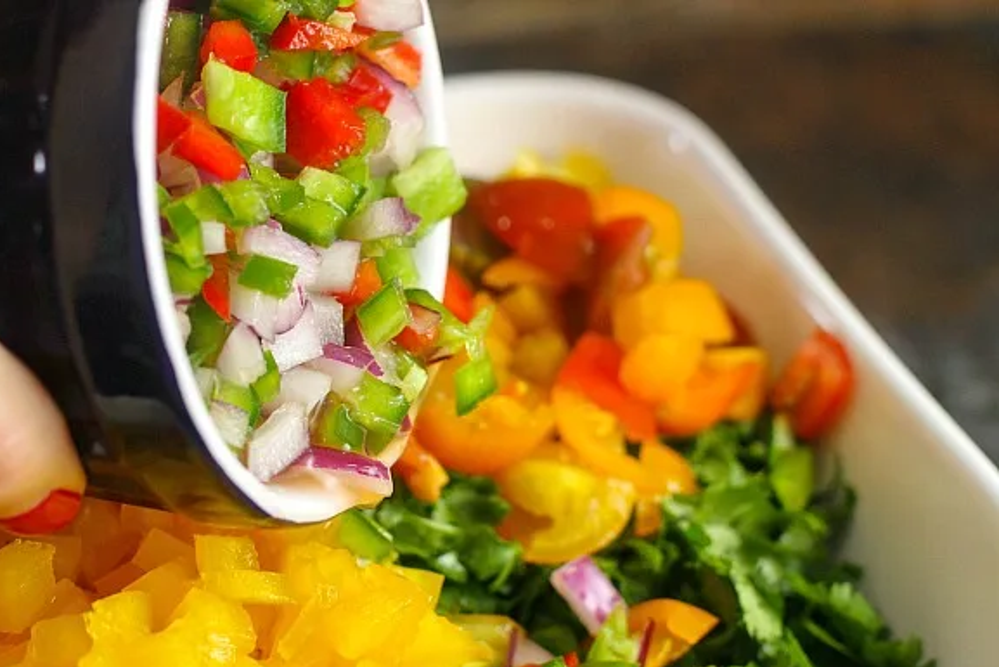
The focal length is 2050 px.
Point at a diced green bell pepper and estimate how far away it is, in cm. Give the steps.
Pixel: (246, 106)
Edges: (203, 70), (286, 142)
Size in pixels = √((286 - 203)² + (142 - 70)²) = 110 px
True size ≈ 1.6 cm
Distance from the camera = focal length · true size / size in pixels = 2050 · 1.6 / 110 = 29.8 cm
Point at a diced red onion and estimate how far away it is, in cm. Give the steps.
Pixel: (348, 470)
Edges: (300, 456), (392, 482)
Size in pixels = √((392 - 300)² + (482 - 456)²) = 96 px
True size ≈ 1.4 cm
Distance from the camera = focal length · true size / size in pixels = 2050 · 1.4 / 96 = 29.9 cm
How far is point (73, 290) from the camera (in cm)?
26.9
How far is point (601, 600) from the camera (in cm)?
35.2
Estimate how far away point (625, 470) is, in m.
0.371
